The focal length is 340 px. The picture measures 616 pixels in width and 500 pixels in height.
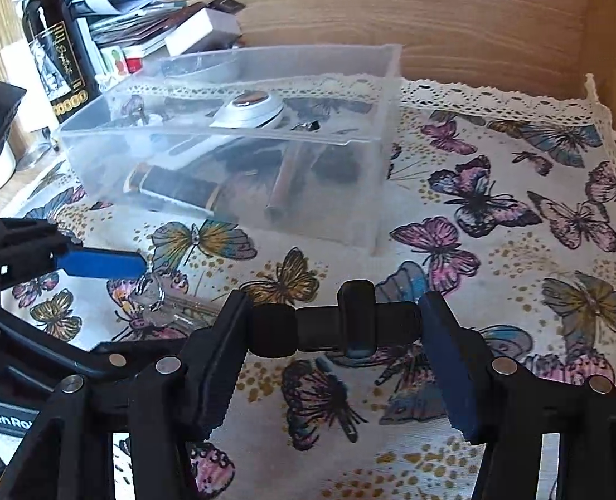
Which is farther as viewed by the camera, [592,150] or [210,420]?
[592,150]

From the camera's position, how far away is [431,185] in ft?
0.740

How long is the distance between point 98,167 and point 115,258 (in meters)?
0.088

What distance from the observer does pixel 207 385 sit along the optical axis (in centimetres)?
7.6

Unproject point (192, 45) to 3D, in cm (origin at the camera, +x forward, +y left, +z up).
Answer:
(34.4, 14.5, 24.0)

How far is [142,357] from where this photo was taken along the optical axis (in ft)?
0.402

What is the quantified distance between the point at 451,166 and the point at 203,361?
223 millimetres

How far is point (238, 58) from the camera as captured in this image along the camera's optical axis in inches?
11.33

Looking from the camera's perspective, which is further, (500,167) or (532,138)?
(532,138)

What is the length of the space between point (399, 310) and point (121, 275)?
0.169 metres

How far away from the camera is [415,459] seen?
10.5 centimetres

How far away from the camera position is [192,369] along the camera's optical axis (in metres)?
0.080

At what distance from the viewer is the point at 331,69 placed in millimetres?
275

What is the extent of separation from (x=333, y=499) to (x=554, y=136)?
12.68 inches

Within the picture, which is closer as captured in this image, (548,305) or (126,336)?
(548,305)

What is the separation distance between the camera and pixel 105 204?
256mm

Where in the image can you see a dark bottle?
(51,35)

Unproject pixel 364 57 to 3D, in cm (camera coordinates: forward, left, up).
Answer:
(25.3, -4.6, 16.1)
